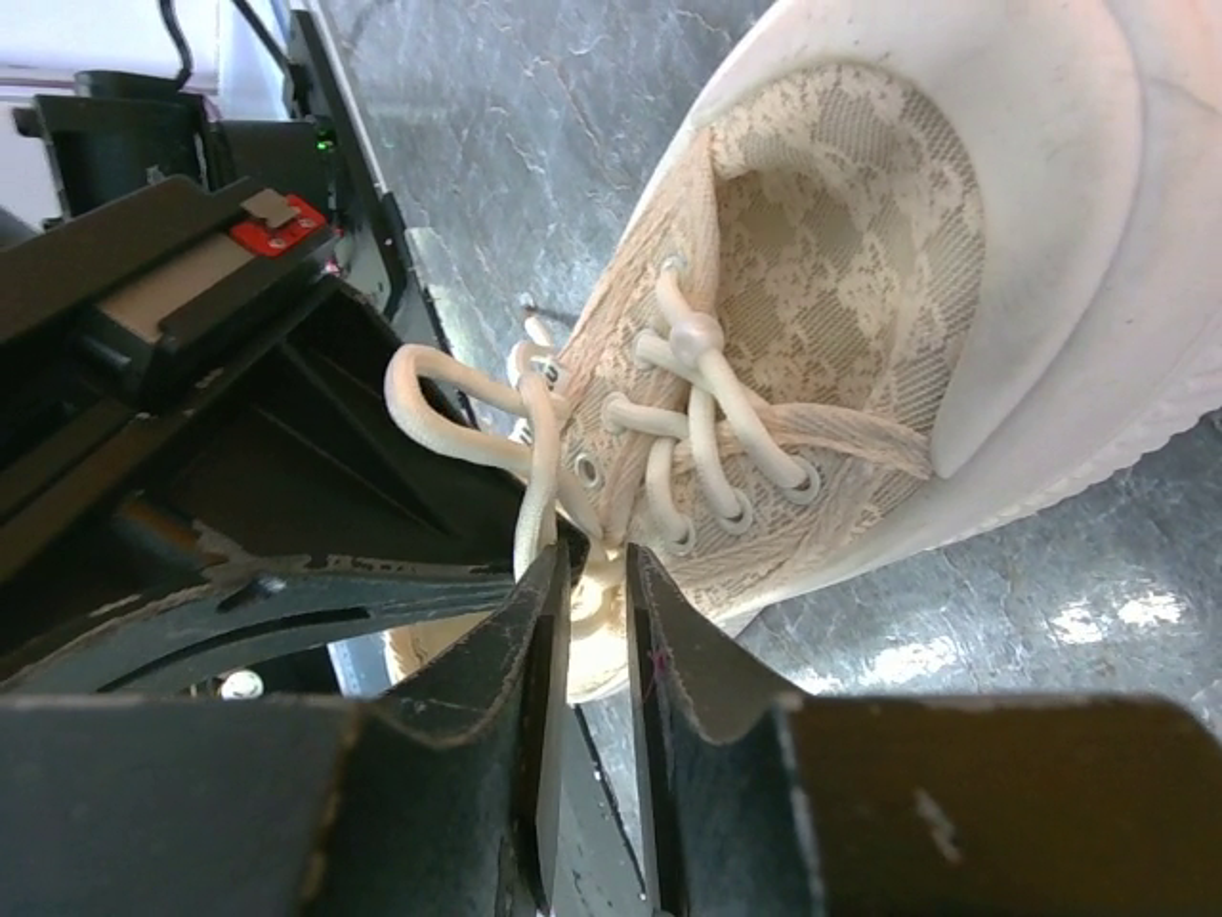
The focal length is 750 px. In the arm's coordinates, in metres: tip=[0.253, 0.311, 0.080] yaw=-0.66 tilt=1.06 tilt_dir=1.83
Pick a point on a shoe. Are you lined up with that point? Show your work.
Shoe: at (905, 297)
Where the gripper would land if it went straight down: (643, 550)
Error right in the picture ≈ 0.045 m
Error up in the picture ≈ 0.055 m
Picture right, in the arm's axes = (cos(yaw), sin(yaw)) = (cos(-0.66), sin(-0.66)) = (0.790, -0.613)
Picture up, in the arm's axes = (-sin(yaw), cos(yaw)) = (0.613, 0.790)
Move = error right × picture right + error up × picture up = 0.045 × (0.790, -0.613) + 0.055 × (0.613, 0.790) = (0.069, 0.016) m
Target = tip + move = (0.253, 0.311) + (0.069, 0.016) = (0.322, 0.327) m
Distance to move = √(0.069² + 0.016²) = 0.071 m
Lined up (within 0.02 m)? 0.071 ≥ 0.02, so no
